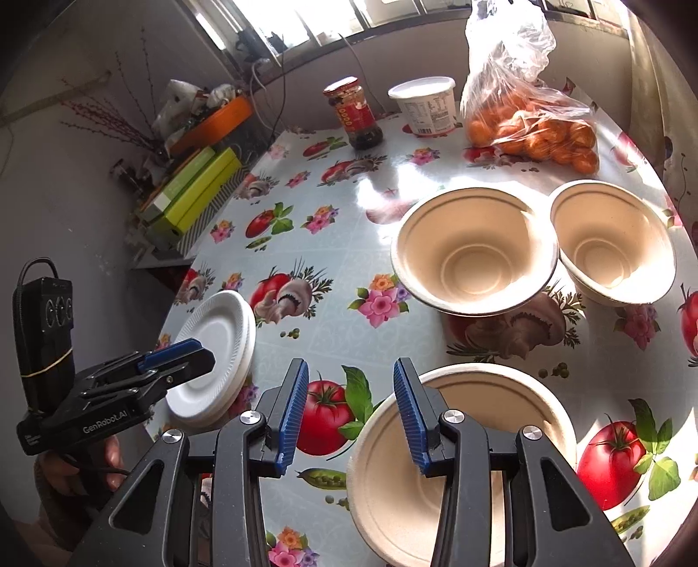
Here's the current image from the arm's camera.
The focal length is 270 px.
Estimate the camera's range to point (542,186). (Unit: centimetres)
~23.5 centimetres.
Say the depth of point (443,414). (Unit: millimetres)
~78 millimetres.
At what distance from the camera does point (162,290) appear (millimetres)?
~1053 millimetres.
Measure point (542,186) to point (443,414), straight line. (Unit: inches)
~11.9 inches.
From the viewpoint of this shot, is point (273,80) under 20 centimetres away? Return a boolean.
False
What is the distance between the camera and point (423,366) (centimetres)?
~20.0 centimetres.
